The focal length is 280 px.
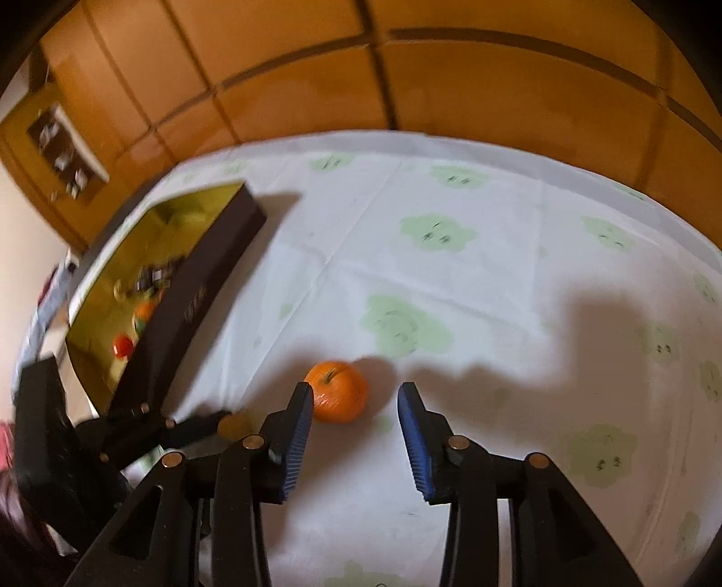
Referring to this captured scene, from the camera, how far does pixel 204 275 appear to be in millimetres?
231

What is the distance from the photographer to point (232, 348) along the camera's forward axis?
21.8 centimetres

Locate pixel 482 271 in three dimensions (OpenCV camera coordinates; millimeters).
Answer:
(101, -35, 202)

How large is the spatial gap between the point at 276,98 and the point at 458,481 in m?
0.57

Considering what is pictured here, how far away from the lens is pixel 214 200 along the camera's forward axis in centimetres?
30.4

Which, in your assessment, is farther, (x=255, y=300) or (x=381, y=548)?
(x=255, y=300)

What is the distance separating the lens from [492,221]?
0.22 m

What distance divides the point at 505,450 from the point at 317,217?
10.43 inches

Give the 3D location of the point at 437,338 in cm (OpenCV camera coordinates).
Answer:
(5.6, 1.6, 18.5)

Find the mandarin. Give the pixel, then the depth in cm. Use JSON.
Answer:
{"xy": [337, 398], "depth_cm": 14.8}

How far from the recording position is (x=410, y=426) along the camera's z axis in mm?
96

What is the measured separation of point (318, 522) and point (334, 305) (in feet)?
0.52

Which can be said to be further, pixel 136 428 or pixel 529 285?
pixel 529 285

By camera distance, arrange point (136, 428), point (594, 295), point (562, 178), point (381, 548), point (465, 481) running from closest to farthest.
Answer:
point (465, 481), point (381, 548), point (136, 428), point (594, 295), point (562, 178)

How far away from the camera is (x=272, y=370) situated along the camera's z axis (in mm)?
200

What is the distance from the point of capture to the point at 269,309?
22.9 cm

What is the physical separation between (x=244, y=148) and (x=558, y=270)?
1.925 feet

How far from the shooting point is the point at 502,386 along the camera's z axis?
15.7 centimetres
